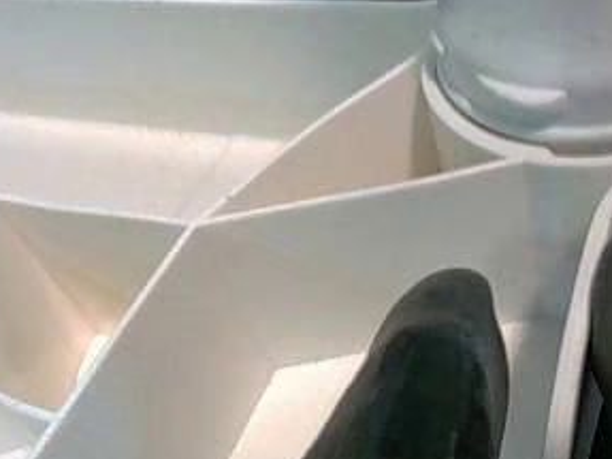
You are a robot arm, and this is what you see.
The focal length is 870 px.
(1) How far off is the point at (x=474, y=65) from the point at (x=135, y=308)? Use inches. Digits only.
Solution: 2.3
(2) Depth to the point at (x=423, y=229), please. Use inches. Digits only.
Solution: 5.1
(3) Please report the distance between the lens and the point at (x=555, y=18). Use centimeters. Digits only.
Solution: 11.0
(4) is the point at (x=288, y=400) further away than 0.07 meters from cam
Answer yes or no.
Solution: yes
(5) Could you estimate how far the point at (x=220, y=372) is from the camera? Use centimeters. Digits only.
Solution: 14.5
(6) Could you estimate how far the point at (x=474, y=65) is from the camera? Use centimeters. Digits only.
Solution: 12.3
